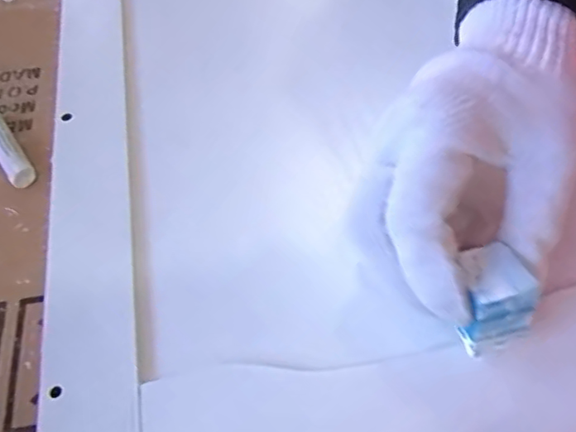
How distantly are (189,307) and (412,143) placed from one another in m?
0.12

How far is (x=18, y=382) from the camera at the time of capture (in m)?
0.25

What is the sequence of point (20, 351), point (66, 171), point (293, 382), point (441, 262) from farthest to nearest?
point (66, 171) → point (20, 351) → point (293, 382) → point (441, 262)

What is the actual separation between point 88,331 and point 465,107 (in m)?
0.18

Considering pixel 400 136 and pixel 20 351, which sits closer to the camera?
pixel 400 136

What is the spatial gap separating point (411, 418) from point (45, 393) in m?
0.15

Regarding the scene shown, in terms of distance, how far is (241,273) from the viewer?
284mm

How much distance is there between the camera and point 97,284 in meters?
0.27

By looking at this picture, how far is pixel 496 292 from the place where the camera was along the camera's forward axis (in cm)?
20.8

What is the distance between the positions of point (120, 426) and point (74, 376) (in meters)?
0.03

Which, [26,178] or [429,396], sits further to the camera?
[26,178]

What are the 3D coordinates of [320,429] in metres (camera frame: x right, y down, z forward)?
(0.013, 0.083, 0.224)

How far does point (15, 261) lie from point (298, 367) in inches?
6.04

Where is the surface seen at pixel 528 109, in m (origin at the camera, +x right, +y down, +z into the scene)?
(0.094, -0.041, 0.221)

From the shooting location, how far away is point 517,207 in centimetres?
22.6

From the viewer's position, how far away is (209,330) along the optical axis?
9.94 inches

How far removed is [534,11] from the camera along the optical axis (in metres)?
0.24

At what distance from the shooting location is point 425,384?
9.02 inches

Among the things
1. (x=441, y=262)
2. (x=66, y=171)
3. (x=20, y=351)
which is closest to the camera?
(x=441, y=262)

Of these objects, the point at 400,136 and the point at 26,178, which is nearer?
the point at 400,136

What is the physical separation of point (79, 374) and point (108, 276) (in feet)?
0.15

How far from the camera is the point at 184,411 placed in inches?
9.04

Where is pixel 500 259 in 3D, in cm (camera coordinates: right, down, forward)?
(8.2, 1.7, 21.9)
